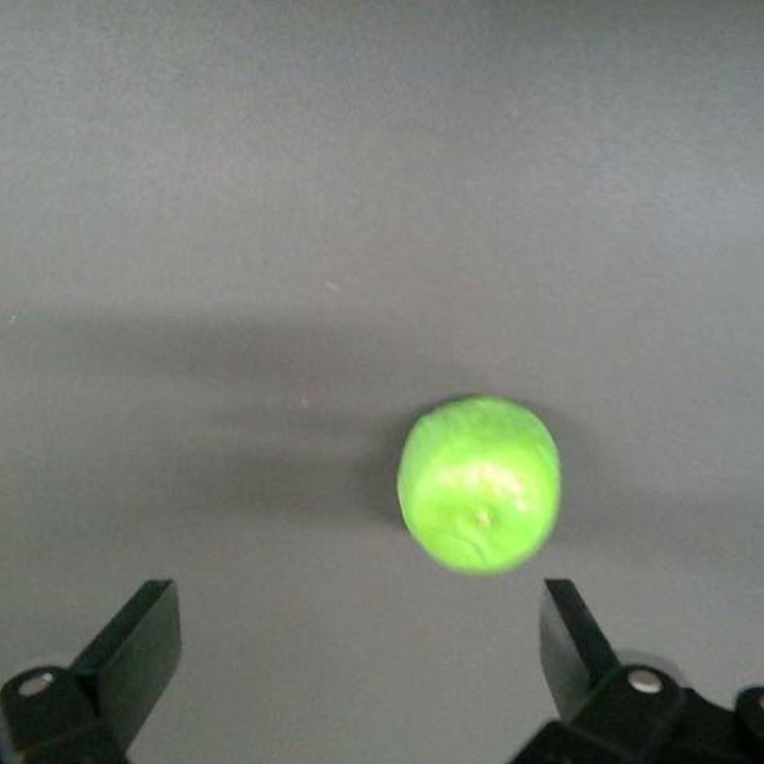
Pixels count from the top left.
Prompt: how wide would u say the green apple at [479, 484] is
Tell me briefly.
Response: About 2.8 inches, judging by the image.

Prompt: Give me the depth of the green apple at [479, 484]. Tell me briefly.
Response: 9.8 inches.

